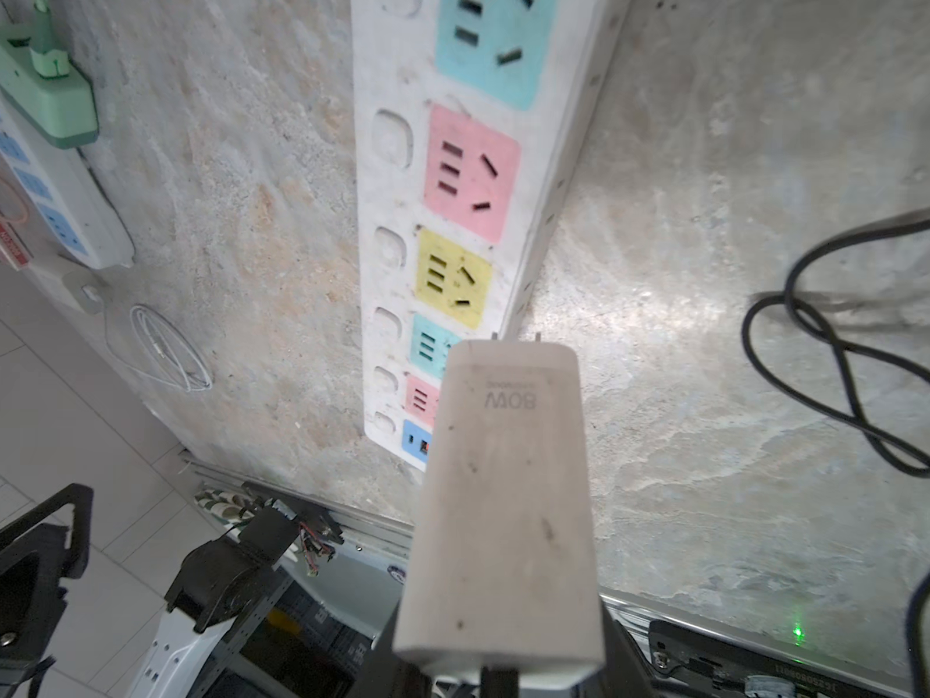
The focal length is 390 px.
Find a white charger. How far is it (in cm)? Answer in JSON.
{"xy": [501, 599], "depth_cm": 6.8}
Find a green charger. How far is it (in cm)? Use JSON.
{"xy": [43, 82], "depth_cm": 22.9}
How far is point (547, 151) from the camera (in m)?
0.124
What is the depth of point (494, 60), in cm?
11.6
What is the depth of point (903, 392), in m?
0.148
